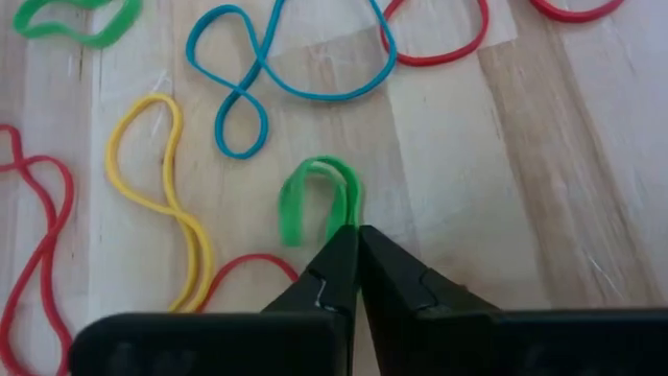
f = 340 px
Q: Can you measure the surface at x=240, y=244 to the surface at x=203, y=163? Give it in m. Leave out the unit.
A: 0.036
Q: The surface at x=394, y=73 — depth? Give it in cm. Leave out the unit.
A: 11.7
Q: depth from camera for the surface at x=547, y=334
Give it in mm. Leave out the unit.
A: 35
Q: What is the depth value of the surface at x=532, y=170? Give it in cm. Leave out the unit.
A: 10.0
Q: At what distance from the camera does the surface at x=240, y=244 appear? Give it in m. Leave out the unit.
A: 0.122
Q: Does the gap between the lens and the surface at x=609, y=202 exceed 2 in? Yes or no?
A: Yes
